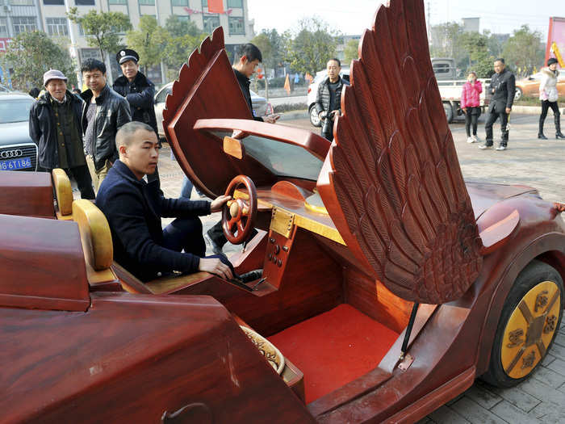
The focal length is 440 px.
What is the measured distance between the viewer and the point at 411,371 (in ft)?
5.93

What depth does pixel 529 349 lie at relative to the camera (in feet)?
7.14

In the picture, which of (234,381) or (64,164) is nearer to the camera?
(234,381)

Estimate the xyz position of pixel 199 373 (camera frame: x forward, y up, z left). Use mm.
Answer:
(1167, -429, 220)

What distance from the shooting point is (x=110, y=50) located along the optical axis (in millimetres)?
23438

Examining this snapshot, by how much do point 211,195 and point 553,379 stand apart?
7.27 ft

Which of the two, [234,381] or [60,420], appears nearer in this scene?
[60,420]

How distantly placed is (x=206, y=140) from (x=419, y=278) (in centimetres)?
166

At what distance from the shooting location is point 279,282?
247cm

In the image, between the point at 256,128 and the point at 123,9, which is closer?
the point at 256,128

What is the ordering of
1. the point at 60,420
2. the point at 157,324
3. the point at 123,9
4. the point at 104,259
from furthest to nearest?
the point at 123,9 > the point at 104,259 > the point at 157,324 > the point at 60,420

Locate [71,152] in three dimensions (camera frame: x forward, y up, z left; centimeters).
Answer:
(489, 67, 235)

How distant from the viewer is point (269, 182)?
2.90 m

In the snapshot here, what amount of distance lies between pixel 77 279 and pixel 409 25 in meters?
1.16

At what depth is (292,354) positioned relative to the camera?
7.84ft

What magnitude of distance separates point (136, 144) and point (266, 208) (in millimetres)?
783

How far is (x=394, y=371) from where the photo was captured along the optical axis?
182cm

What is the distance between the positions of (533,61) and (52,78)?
40.8 m

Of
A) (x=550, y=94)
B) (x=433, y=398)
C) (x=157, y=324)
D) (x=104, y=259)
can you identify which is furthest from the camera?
(x=550, y=94)

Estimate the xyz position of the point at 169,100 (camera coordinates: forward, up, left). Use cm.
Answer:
(265, 67, 68)

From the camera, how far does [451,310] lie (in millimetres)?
1862

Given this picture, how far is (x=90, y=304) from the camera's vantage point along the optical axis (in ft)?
3.67

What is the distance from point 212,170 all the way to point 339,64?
11.5ft
